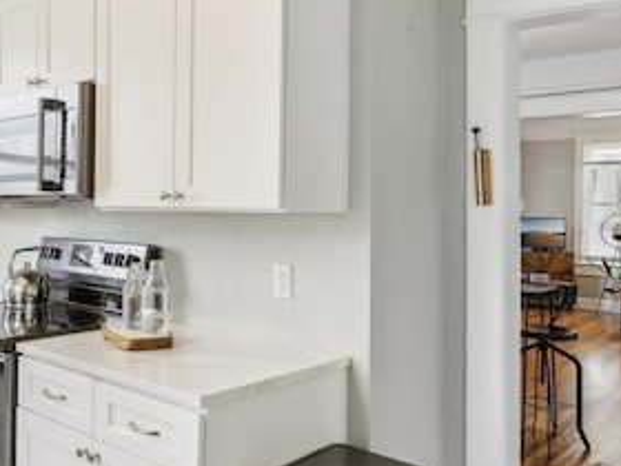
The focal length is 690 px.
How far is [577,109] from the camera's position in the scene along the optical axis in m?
6.14

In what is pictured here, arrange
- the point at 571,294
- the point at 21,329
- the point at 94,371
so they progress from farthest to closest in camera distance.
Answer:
the point at 571,294 > the point at 21,329 > the point at 94,371

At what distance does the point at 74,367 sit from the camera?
2.04 meters

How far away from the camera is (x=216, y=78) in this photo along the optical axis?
213 cm

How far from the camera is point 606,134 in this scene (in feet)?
31.4

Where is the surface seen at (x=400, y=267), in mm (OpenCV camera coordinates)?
(281, 111, 2339)

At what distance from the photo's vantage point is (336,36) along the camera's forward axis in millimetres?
2175

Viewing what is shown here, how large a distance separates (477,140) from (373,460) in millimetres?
1138

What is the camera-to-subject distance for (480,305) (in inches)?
98.9

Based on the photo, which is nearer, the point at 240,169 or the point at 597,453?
the point at 240,169

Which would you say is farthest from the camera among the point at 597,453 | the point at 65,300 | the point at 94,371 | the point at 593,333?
the point at 593,333

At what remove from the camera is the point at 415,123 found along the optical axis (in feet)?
7.94

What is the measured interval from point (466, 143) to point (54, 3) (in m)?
1.70

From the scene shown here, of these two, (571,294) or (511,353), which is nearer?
(511,353)

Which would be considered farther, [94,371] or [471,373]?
[471,373]

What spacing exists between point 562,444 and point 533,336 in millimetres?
755

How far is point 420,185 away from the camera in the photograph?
2.45 meters

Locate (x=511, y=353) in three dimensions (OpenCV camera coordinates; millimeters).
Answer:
(679, 418, 2548)

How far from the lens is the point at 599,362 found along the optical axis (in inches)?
269

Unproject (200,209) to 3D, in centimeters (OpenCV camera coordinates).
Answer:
(-36, -8, 219)

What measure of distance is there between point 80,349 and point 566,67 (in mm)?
5069

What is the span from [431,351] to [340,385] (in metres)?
0.46

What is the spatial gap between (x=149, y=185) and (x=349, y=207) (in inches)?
27.0
